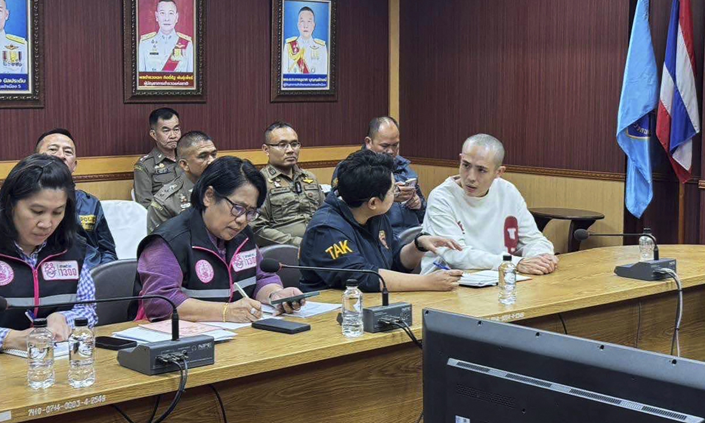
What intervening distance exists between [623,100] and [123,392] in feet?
16.4

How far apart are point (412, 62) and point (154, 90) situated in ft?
8.23

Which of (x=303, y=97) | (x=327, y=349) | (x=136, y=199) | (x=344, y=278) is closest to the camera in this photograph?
(x=327, y=349)

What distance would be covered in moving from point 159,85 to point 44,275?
4167 millimetres

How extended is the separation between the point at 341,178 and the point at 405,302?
676 millimetres

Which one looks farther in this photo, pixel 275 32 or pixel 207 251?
pixel 275 32

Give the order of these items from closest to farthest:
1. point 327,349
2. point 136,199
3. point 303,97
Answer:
point 327,349 → point 136,199 → point 303,97

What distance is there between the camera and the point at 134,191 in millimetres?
6473

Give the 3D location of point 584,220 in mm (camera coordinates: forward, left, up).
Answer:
(6613, -1636, -64)

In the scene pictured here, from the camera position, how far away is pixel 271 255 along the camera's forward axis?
3797 millimetres

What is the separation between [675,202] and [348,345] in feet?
14.9

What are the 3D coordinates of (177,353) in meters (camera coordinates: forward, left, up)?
(2.36, 0.44, -0.36)

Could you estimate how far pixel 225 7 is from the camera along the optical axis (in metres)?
7.11

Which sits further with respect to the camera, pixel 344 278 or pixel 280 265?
pixel 344 278

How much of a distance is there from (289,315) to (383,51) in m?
5.50

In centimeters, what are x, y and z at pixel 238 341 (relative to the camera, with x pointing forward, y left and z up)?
(268, 33, -37)

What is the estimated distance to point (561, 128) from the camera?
711 cm

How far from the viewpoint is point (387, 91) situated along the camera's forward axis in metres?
8.33

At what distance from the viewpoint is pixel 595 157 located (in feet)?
22.5

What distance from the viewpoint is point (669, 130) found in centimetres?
633

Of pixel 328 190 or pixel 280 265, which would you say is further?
pixel 328 190

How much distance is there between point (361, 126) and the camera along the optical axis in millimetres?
8117

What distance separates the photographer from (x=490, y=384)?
1.38 meters
